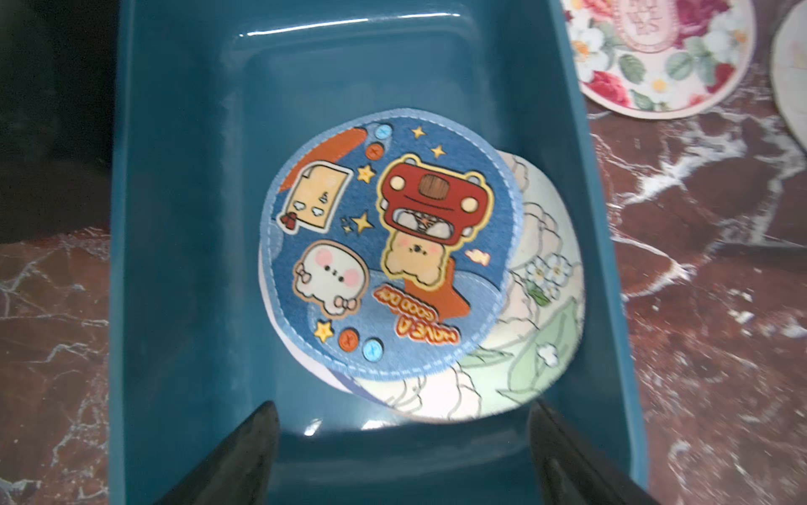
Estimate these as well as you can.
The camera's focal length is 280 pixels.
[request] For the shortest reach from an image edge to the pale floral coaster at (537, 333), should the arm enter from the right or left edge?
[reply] right
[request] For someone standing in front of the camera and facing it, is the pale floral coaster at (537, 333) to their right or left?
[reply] left
